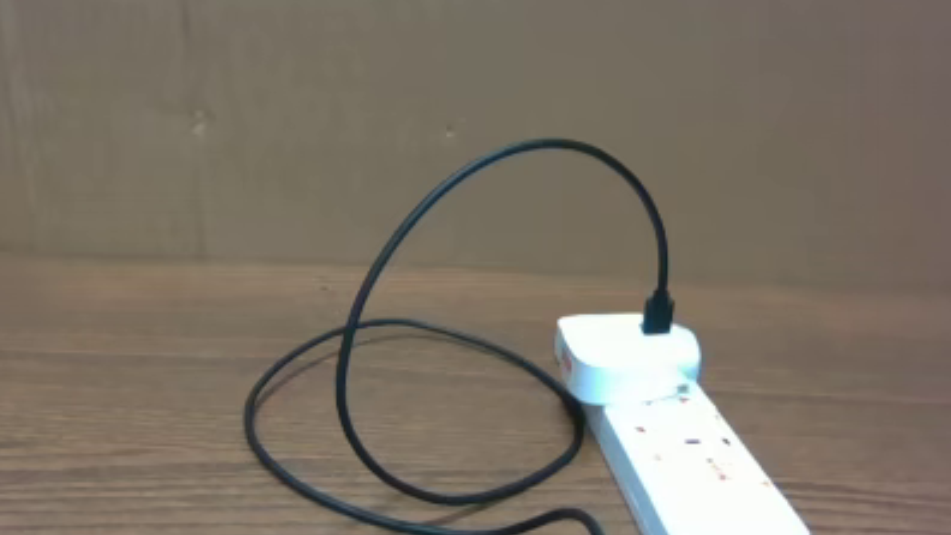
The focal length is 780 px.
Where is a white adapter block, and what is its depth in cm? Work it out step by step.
Pixel: (623, 363)
Edge pixels: (558, 359), (700, 359)
Apparent span = 700 − 558 = 142 px
True span ≈ 7.1 cm
Depth = focal length × true span ÷ apparent span = 780 × 7.1 ÷ 142 = 39.0 cm
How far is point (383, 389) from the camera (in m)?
0.47
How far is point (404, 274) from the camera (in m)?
0.61
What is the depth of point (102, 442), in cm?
41.9
